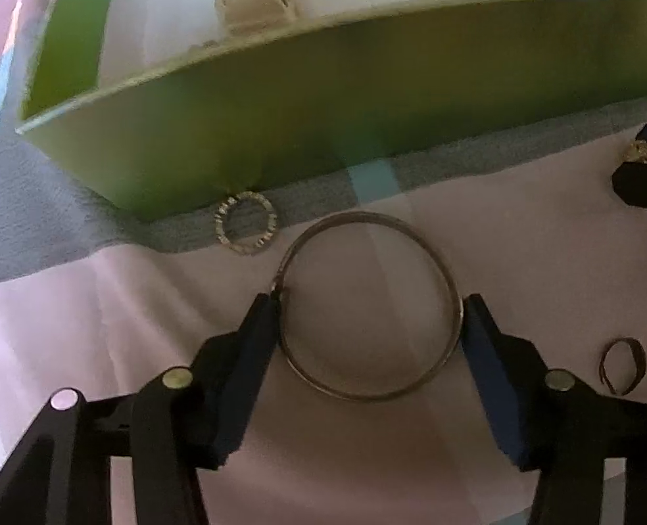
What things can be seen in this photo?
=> There is a green box, a thin metal bangle, some smaller rings, a partly visible dark object, black gripper fingers and some cloth.
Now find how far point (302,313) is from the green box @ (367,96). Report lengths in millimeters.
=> 69 mm
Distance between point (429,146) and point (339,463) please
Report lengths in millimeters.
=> 113 mm
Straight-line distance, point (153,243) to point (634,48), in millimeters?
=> 186 mm
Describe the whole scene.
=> Two black gripper fingers are on either side of a thin round metal hoop above a cloth with pale pinkish and grey areas. A green open box sits behind it, with a small textured ring in front of the box. A darker ring and part of a dark object are near the right edge.
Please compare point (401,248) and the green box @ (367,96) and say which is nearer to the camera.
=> the green box @ (367,96)
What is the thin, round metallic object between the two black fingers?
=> It looks like a thin metal bangle.
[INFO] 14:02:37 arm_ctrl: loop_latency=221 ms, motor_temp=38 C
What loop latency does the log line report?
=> The log line reports a loop latency of 221 ms.
